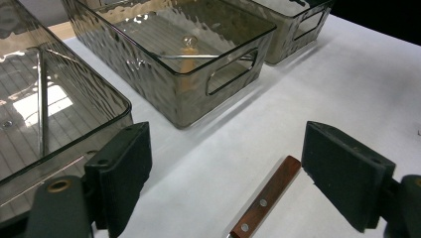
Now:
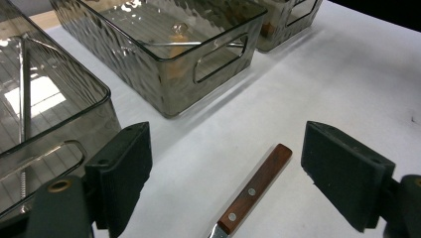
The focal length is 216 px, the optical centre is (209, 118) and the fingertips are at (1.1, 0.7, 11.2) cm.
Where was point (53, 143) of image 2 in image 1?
[76, 154]
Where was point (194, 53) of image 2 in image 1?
[208, 67]
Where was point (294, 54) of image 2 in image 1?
[301, 66]
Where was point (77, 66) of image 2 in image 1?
[99, 80]
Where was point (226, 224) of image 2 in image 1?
[239, 235]
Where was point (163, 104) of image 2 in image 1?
[176, 115]
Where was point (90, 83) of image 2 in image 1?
[110, 96]
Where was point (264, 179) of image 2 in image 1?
[275, 191]
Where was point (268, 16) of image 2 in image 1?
[277, 31]
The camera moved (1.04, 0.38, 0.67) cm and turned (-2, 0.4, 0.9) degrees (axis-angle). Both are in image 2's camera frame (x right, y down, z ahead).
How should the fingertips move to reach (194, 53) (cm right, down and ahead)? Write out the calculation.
In image 1: (208, 67)
Lens distortion: small
With the camera's turn undone = (208, 67) rotated by (2, -0.4, -0.9) degrees = (206, 59)
Shift in x = 206 − 194 = 12 px
Pixels from centre = 206 − 209 = -3 px
Depth = (focal length × move right − pixels from centre × move ahead) ÷ shift = (216 × 1.04 − (-3) × 0.67) ÷ 12 = (224.64 − (-2.01)) ÷ 12 = 226.65 ÷ 12 = 18.9 cm
Right of the camera = (x − centre x) × depth ÷ focal length = (194 − 209) × 18.9 ÷ 216 = -1.3 cm
Down from the camera = (y − centre y) × depth ÷ focal length = (53 − 118) × 18.9 ÷ 216 = -5.7 cm
From the fingertips = (right, down, depth) − fingertips = (-1.3, -5.7, 18.9) − (1.1, 0.7, 11.2) = (-2.4, -6.4, 7.7) cm
Between the fingers? no
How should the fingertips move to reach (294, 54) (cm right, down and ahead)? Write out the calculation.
In image 1: (301, 66)
Lens distortion: small
With the camera's turn undone = (301, 66) rotated by (2, -0.4, -0.9) degrees = (299, 57)
Shift in x = 299 − 294 = 5 px, too small to triangulate
Depth by eye ≈ 32.7 cm
Right of the camera ≈ 13.0 cm
Down from the camera ≈ -9.9 cm
From the fingertips = (right, down, depth) − fingertips = (13.0, -9.9, 32.7) − (1.1, 0.7, 11.2) = (11.9, -10.6, 21.5) cm
Between the fingers? no
